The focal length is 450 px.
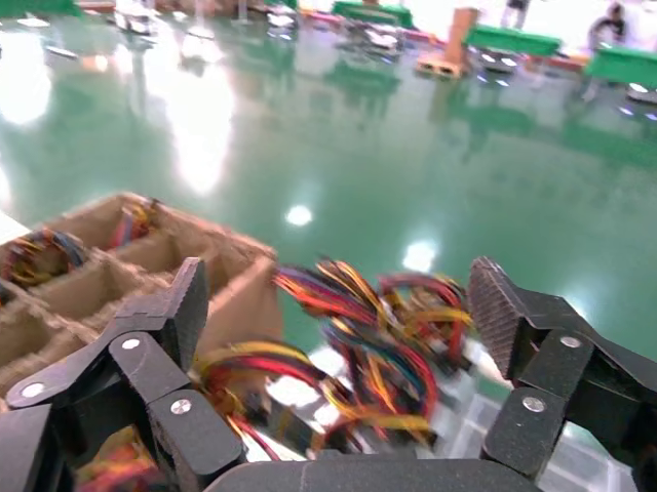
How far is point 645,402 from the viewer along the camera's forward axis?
9.5 centimetres

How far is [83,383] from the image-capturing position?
0.092 metres

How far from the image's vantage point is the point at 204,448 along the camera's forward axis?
0.073m

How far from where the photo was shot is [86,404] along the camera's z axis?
9.0cm

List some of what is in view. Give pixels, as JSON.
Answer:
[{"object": "blurred bundles", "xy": [363, 359]}]

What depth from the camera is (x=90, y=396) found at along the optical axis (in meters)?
0.090

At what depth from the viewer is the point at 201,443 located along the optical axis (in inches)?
2.92

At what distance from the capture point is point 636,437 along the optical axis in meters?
0.099
